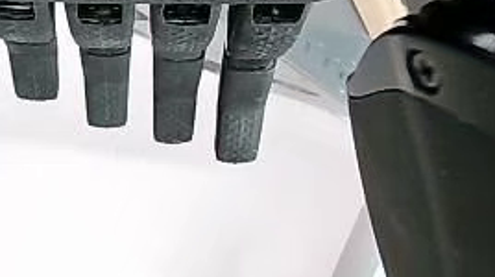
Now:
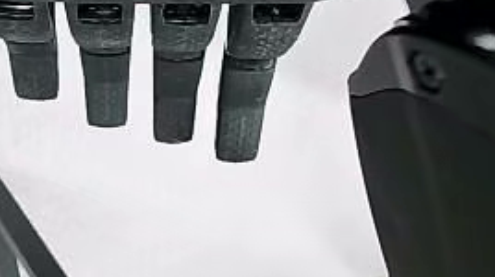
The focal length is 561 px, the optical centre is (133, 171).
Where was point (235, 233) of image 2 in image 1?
out of view
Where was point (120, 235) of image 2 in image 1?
out of view
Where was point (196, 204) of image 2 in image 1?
out of view
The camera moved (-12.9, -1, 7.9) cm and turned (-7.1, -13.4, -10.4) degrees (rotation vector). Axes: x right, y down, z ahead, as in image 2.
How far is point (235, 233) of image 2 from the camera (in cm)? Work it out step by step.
In image 1: out of view, so can't triangulate
Estimated depth ≈ 108.6 cm
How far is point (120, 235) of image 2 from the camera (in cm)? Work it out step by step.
In image 1: out of view, so can't triangulate
Estimated depth ≈ 88.1 cm
